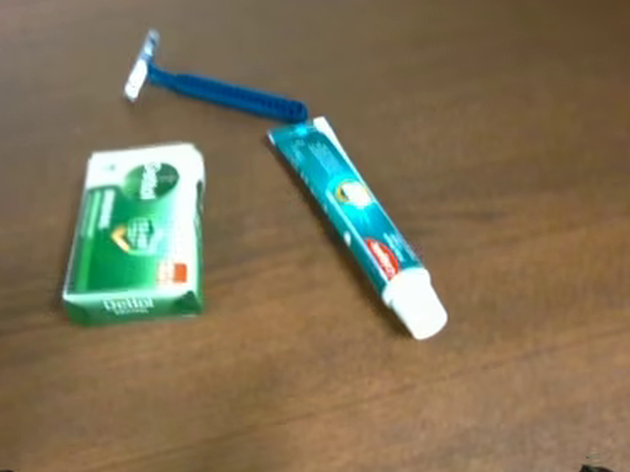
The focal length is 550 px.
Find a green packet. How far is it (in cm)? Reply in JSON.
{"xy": [133, 272], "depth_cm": 23.3}
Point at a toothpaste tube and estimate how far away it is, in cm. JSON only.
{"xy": [307, 142], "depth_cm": 29.3}
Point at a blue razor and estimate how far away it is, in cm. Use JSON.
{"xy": [224, 93], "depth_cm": 32.5}
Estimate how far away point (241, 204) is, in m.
0.29
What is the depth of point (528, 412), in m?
0.22
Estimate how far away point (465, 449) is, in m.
0.21
